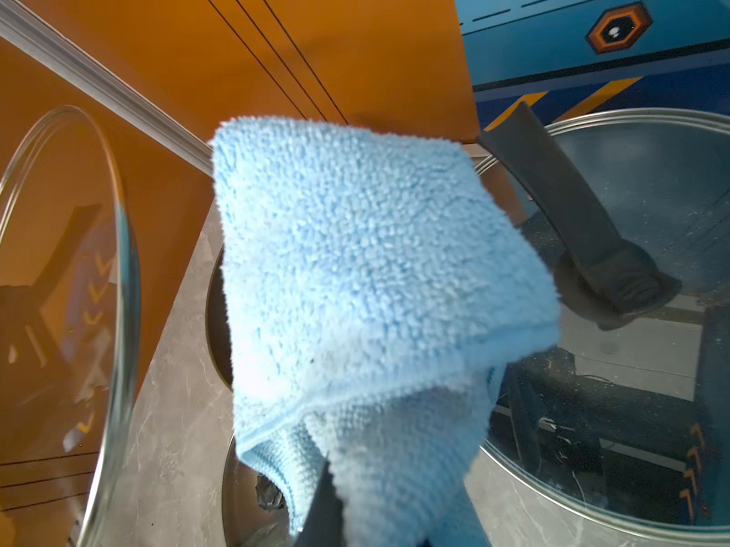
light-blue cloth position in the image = [359, 285]
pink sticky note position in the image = not in frame
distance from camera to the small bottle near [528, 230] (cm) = no small bottle in view
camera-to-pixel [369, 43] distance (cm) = 35.8
